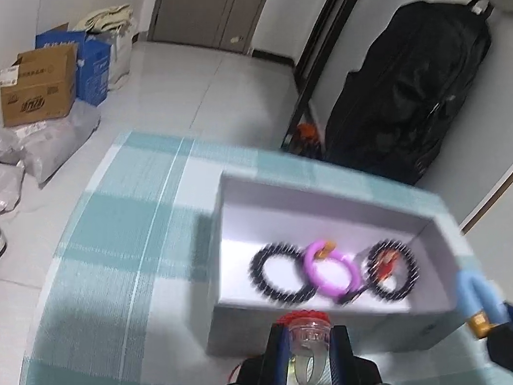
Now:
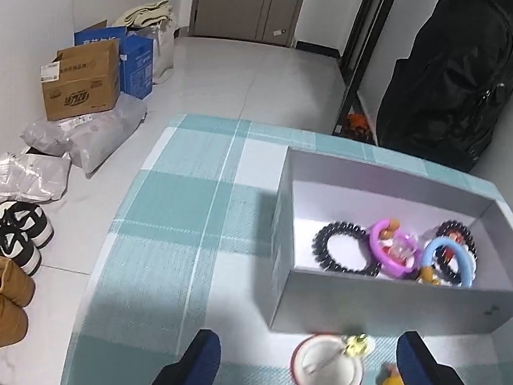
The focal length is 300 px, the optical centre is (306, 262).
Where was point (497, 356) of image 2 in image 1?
[437, 370]
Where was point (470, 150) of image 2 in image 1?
[416, 163]
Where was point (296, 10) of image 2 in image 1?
[255, 18]
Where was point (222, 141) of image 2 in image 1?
[164, 161]
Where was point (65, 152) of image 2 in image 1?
[19, 161]
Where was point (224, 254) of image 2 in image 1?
[161, 280]
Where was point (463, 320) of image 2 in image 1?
[400, 337]
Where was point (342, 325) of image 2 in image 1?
hidden
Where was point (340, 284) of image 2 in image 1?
[266, 314]
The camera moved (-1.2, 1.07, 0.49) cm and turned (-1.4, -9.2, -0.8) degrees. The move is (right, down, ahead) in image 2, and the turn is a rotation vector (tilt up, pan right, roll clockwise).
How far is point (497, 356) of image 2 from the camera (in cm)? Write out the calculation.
Match in image 1: (437, 370)
Lens distortion: too large to triangulate
Estimated depth ≈ 19.7 cm
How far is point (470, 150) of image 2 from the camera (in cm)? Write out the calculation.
Match in image 1: (416, 163)
Lens distortion: too large to triangulate
Estimated depth ≈ 44.9 cm
